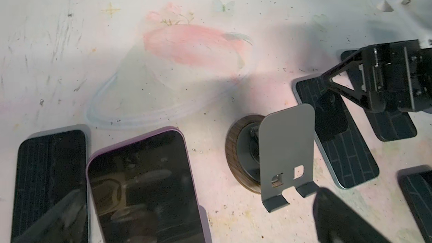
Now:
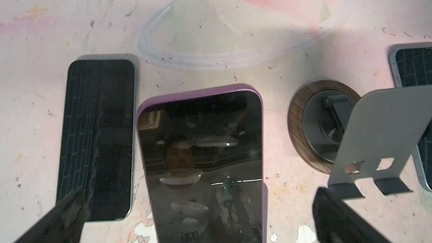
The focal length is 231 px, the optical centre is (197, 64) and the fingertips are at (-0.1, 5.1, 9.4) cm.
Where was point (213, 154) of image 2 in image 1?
[152, 188]
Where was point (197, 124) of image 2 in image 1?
[137, 164]
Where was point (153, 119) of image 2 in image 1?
[101, 169]
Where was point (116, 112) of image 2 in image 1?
[68, 180]
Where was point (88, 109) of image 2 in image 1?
[39, 184]
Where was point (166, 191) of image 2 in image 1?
[118, 230]
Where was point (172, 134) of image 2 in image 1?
[117, 177]
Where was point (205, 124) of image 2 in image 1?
[143, 162]
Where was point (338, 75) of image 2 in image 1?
[258, 109]
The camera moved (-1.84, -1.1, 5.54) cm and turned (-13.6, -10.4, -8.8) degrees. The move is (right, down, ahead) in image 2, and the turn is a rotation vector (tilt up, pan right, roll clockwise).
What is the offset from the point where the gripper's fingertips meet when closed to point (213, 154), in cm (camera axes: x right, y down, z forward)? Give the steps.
Match in image 1: (152, 188)
Lens distortion: small, but non-square pixels can throw off triangulation
Depth ≈ 13.5 cm
Right of the camera ≈ 0.9 cm
Down from the camera ≈ 4.9 cm
From the fingertips = (right, down, depth) − fingertips = (0.9, 4.9, 13.5) − (-0.1, 5.1, 9.4) = (1.0, -0.2, 4.1) cm
Would the fingertips close on that exact spot? no
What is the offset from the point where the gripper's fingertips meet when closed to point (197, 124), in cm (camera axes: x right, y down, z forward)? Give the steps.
Match in image 1: (137, 164)
Lens distortion: small, but non-square pixels can throw off triangulation
Depth ≈ 12.8 cm
Right of the camera ≈ 0.0 cm
Down from the camera ≈ 3.0 cm
From the fingertips = (right, down, depth) − fingertips = (0.0, 3.0, 12.8) − (-0.1, 5.1, 9.4) = (0.1, -2.1, 3.4) cm
Would the fingertips close on that exact spot? no
